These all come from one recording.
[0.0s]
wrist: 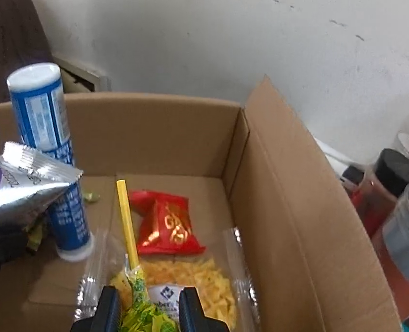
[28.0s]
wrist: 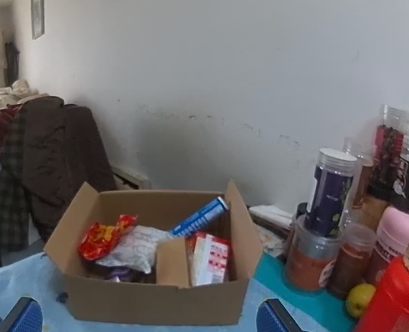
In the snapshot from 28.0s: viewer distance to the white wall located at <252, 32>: 65.2 centimeters.
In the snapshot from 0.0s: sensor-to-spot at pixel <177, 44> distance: 54.2 centimeters.
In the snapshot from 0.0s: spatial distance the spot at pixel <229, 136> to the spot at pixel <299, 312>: 17.0 centimeters.
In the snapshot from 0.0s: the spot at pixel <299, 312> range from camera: 13.9 centimeters.
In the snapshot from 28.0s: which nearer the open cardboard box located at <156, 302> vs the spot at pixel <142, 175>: The open cardboard box located at <156, 302>.
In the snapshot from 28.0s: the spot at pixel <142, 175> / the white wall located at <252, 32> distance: 69.0 centimeters.
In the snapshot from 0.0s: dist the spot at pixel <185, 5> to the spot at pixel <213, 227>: 42.1 centimeters.
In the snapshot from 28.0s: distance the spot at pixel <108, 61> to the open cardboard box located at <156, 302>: 107.2 centimeters.
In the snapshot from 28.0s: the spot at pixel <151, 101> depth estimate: 98.9 centimeters.
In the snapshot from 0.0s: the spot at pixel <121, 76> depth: 70.7 centimeters.
